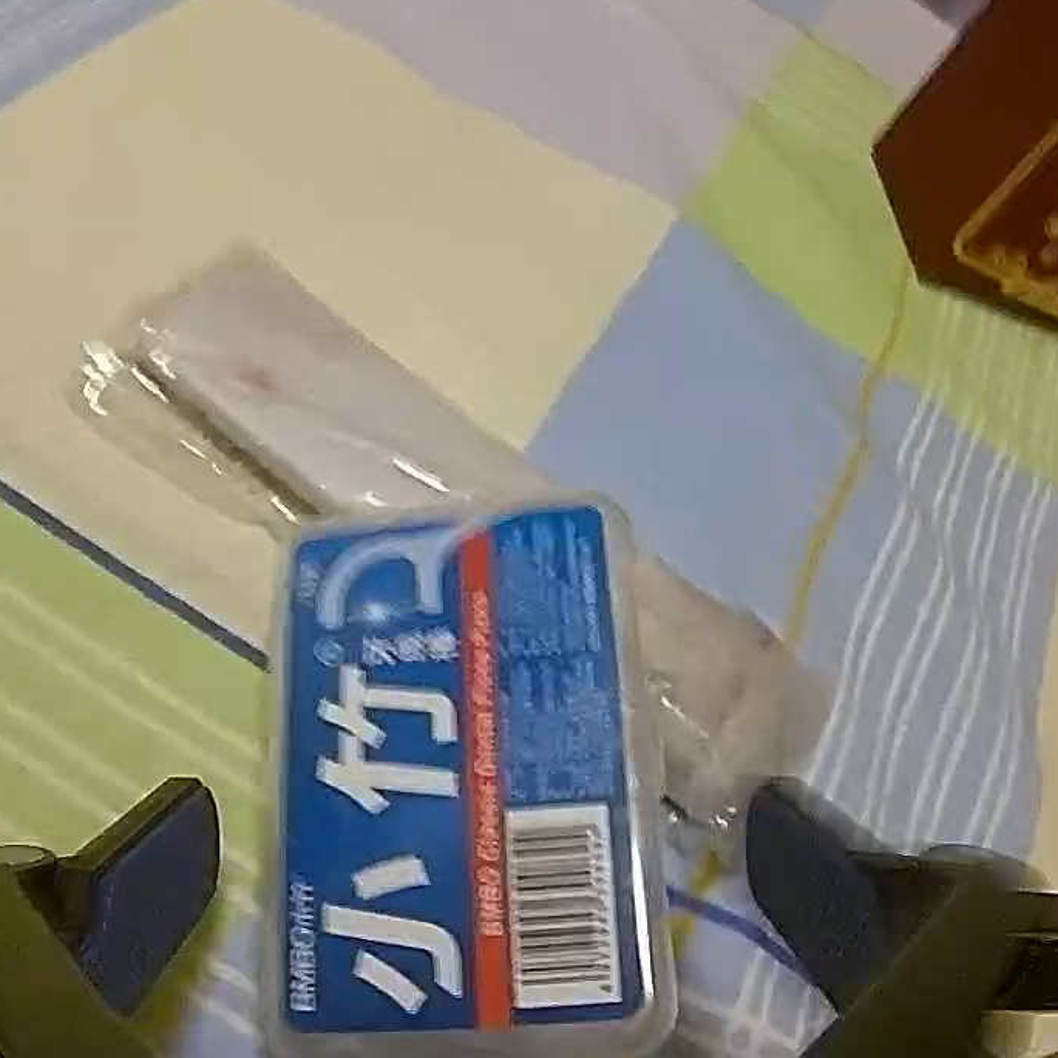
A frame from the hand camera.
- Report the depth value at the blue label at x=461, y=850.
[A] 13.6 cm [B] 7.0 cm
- A
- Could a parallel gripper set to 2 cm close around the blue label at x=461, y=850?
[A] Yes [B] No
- B
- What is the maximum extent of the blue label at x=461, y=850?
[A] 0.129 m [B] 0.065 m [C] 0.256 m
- B
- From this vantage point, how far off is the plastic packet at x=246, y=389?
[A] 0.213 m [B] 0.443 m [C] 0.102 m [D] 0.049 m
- A
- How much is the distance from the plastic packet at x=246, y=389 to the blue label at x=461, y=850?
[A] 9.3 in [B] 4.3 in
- B
